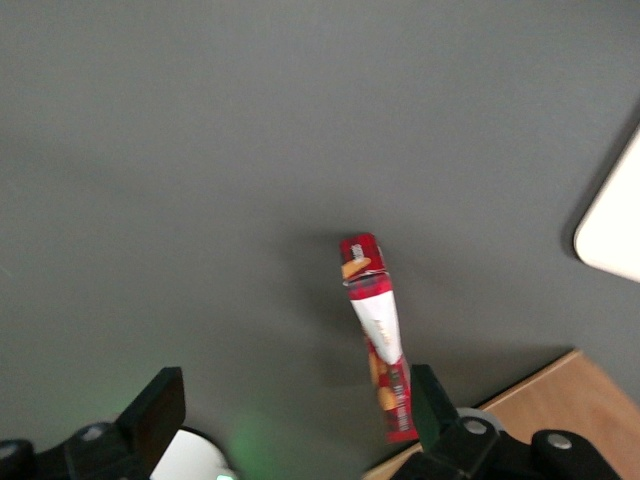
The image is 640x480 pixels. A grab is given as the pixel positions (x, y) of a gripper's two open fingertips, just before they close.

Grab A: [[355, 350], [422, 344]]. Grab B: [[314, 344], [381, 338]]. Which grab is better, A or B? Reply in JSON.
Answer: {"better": "A", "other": "finger_hits_object"}

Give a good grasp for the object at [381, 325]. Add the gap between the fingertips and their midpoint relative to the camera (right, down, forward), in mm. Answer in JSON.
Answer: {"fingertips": [[365, 354], [411, 344]], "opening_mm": 50, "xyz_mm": [69, 111, 411]}

